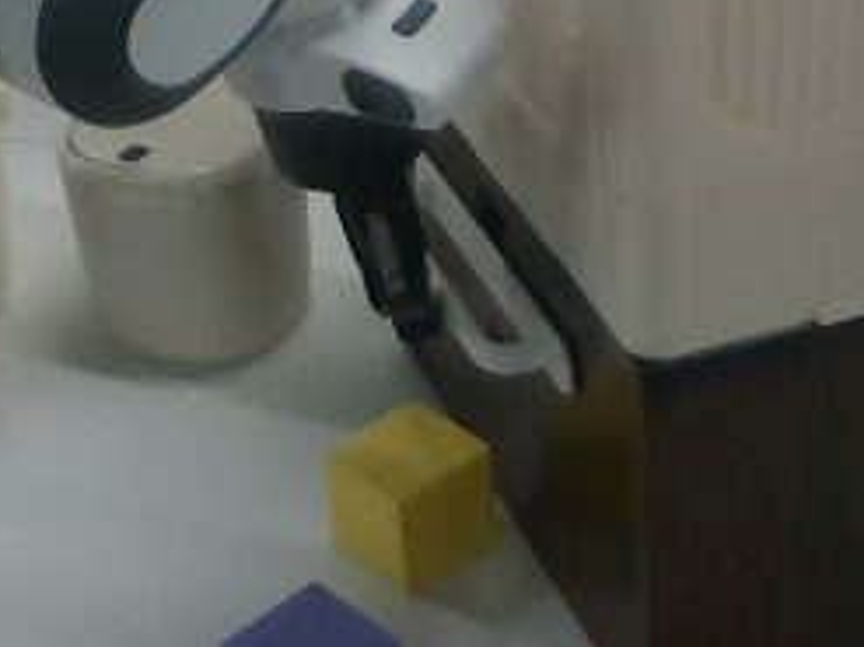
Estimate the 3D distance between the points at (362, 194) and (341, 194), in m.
0.009
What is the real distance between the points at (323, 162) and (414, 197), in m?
0.059
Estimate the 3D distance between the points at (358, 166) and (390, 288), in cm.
5.8
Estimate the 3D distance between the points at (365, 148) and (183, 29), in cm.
15.0
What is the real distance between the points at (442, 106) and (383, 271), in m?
0.116
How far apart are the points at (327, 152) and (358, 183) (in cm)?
2.2
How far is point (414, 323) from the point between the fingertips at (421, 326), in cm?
2.2
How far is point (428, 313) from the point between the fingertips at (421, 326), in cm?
2.6
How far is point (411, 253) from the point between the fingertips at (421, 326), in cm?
6.7
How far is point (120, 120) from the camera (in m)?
0.783
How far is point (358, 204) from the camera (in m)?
0.906
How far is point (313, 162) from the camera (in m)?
0.893
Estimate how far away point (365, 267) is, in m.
0.962
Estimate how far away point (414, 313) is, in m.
0.989
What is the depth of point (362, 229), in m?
0.912
